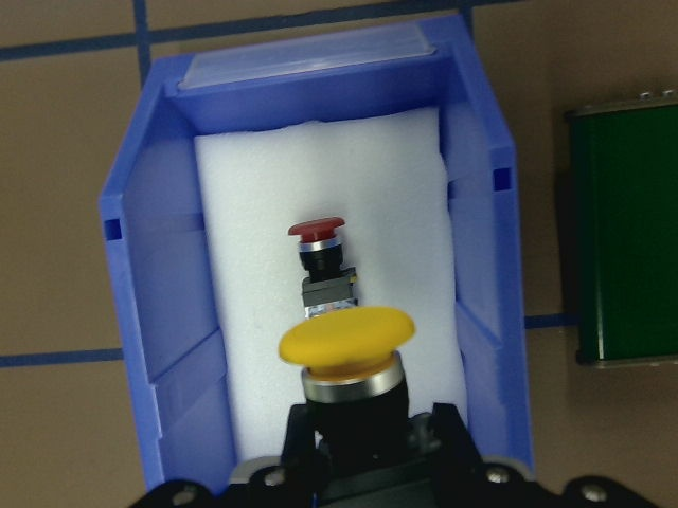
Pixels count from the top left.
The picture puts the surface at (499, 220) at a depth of 23.2 cm.
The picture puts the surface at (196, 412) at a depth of 31.0 cm.
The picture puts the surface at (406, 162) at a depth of 34.1 cm.
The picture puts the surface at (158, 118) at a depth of 29.8 cm.
